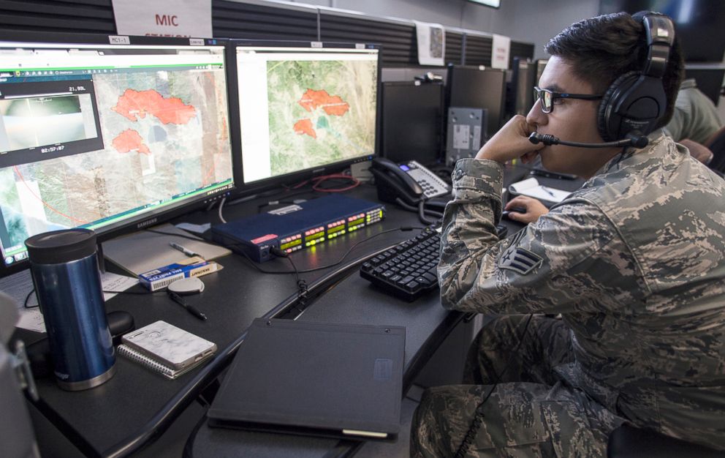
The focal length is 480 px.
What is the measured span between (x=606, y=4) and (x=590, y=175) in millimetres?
3414

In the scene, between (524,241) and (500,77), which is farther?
(500,77)

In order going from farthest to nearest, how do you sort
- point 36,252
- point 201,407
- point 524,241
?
point 524,241 > point 201,407 > point 36,252

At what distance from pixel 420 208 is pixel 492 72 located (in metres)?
1.10

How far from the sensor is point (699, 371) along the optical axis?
28.5 inches

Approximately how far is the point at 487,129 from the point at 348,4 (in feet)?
3.05

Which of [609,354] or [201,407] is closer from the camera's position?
[201,407]

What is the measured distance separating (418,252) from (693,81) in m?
2.37

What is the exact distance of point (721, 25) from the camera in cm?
329

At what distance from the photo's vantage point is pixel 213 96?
1.02 meters

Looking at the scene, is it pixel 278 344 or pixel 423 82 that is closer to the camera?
pixel 278 344

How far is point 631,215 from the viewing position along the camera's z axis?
68cm

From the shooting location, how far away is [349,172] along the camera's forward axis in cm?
167

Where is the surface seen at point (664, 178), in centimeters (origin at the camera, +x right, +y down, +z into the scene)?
(46, -8, 72)

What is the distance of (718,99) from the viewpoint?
3.21m

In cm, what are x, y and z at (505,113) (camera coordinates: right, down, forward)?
(73, -59, 244)

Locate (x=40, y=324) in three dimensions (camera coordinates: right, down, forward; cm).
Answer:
(-49, 15, 73)

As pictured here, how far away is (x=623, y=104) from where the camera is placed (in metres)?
0.74

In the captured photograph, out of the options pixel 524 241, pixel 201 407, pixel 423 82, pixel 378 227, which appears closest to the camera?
pixel 201 407

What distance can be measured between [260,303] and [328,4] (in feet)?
5.90

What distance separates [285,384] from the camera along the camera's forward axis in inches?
22.6

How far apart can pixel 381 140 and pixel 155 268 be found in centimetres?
93

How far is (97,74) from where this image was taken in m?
0.78
